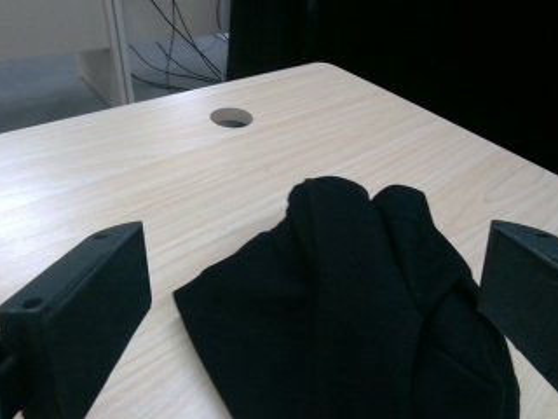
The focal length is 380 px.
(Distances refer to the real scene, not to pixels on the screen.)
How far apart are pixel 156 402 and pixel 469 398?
15.8 centimetres

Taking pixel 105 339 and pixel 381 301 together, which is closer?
pixel 105 339

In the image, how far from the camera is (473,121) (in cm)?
85.1

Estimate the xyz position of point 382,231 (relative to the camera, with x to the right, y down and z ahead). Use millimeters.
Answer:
(49, 10, 177)

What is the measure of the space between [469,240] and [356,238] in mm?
206

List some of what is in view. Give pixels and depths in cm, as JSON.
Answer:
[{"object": "black cloth", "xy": [351, 306], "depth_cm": 15.1}]

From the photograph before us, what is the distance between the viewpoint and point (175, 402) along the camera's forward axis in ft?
0.671

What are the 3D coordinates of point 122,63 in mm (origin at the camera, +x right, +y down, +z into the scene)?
(-642, -600, 1561)

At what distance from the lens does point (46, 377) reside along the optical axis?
61 millimetres

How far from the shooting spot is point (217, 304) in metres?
0.214

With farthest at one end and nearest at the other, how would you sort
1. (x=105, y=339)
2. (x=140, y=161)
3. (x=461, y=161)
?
(x=461, y=161), (x=140, y=161), (x=105, y=339)

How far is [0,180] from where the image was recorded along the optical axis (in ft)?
1.058

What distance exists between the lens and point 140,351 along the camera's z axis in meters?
0.223

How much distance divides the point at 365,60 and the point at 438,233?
3.500ft

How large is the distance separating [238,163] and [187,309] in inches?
7.44

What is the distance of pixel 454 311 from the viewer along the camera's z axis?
0.150 meters

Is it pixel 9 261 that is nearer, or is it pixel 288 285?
pixel 288 285

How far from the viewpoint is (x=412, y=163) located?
1.362 feet
